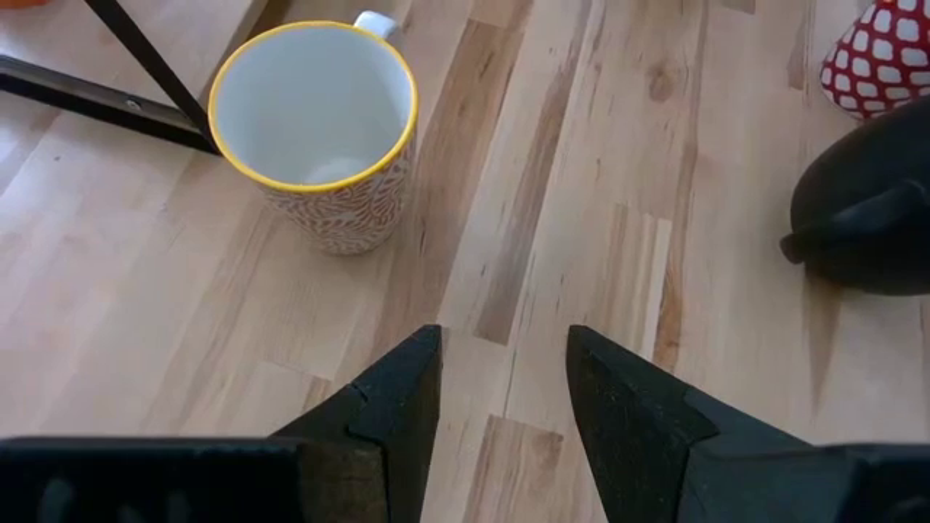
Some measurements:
**Measure the sideways offset of the white yellow-rimmed mug at (314, 86) from the jaws. Round it. Say it as you would aloud.**
nine centimetres to the left

**What two moves in the plane normal to the approach direction would put the TCP in line with the white handle at (379, 22)? Round it. Say it as you would aloud.**
five centimetres to the left, nine centimetres up

**Vertically, in the tool's frame, how far is it from the tool tip's line to the white yellow-rimmed mug at (314, 86)? Round it. Say it as you would aloud.**
six centimetres up

**Would the hand remain short of the white handle at (379, 22) following a 8 centimetres forward move along its axis?**
yes

**In the approach direction, what's the distance between the fingertips and the white yellow-rimmed mug at (314, 86)? Round it. Say it as you would aloud.**
fifteen centimetres

